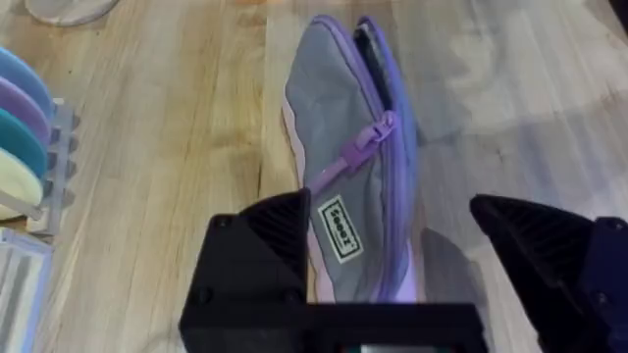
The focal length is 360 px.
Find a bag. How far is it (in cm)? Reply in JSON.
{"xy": [347, 109], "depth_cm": 23.8}
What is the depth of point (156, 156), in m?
0.315
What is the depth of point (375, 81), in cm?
23.2
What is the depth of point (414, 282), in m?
0.265
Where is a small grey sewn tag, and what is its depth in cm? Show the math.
Pixel: (343, 235)
Edge pixels: (327, 201), (353, 258)
Span in pixels = sqrt((353 - 327)^2 + (258 - 201)^2) = 63 px
Physical span ≈ 4.0 cm
Depth = focal length * physical span / span in pixels = 360 * 4.0 / 63 = 22.9 cm
